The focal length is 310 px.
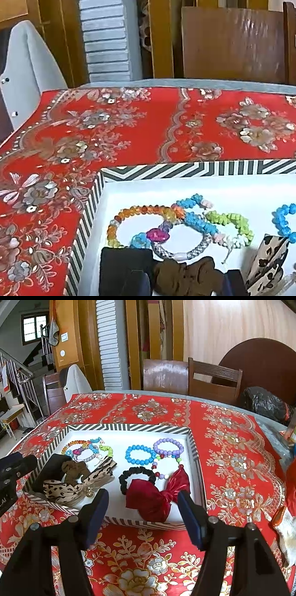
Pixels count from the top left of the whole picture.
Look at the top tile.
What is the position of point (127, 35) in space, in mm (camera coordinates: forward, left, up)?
(1164, 86, 444)

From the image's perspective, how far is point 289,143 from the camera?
1.378ft

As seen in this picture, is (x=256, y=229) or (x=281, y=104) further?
(x=281, y=104)

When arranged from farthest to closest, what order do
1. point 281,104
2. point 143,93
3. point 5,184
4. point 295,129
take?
point 143,93, point 281,104, point 295,129, point 5,184

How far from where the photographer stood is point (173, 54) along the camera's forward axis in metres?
1.140

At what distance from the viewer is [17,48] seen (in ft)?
2.966

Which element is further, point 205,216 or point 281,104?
point 281,104

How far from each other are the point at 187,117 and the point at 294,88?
0.286 meters

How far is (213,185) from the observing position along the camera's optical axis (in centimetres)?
33.9

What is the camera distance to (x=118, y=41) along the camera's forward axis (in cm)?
116.1

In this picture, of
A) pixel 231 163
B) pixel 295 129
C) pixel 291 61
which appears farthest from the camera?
pixel 291 61

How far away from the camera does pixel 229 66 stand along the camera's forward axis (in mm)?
1022

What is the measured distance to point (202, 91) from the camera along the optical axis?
578 mm

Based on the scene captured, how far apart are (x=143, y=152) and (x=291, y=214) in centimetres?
21.8

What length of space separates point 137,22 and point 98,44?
0.189 m

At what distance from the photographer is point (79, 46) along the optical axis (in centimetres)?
119.6

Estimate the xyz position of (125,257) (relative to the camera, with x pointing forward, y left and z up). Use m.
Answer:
(0.238, 0.020, -0.088)

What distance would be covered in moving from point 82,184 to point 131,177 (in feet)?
0.257

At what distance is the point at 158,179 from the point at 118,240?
0.085 m

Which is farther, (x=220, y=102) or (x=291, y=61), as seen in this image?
(x=291, y=61)

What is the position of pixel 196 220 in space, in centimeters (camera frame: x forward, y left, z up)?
(29.4, -4.8, -7.1)

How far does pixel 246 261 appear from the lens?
0.253 metres

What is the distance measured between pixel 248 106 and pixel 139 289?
493 millimetres
